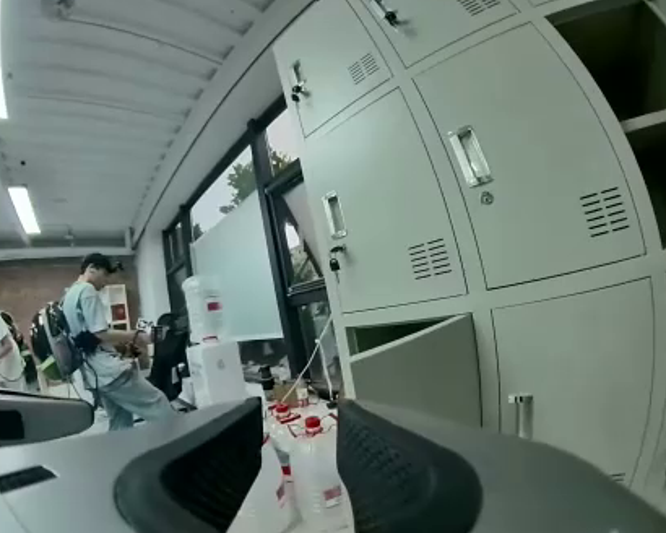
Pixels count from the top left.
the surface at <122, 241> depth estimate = 3.419 meters.
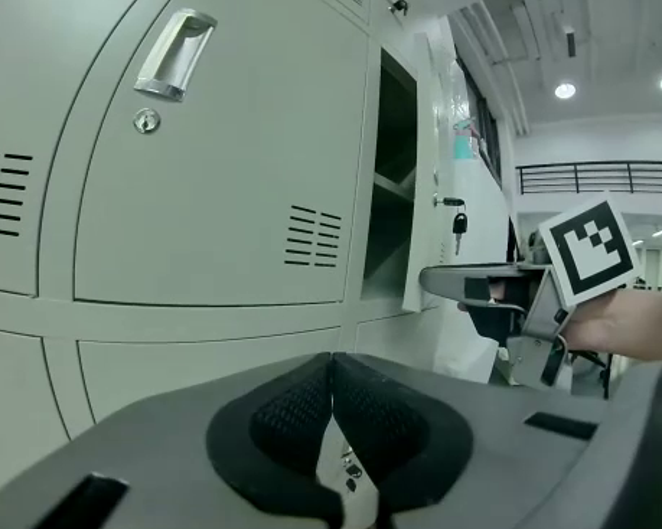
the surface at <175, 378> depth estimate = 0.156 meters.
